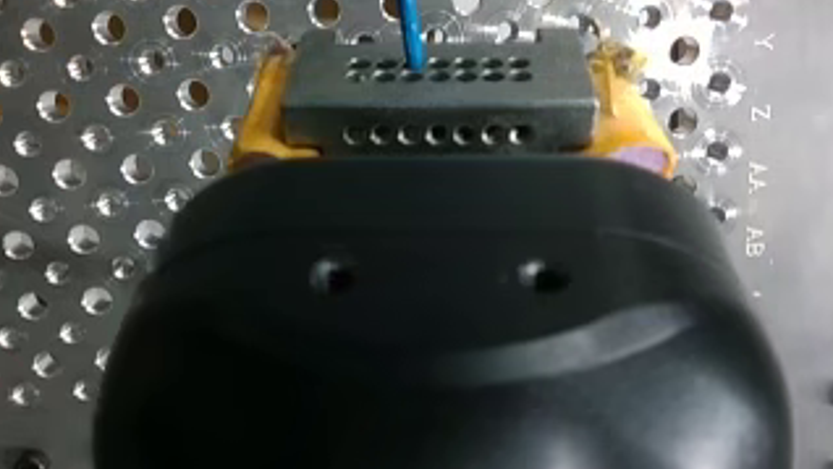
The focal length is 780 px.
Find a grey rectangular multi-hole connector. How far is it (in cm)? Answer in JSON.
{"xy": [501, 95], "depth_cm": 11.9}
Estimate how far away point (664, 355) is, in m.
0.072
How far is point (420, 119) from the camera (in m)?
0.118
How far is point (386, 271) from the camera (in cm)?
7.7
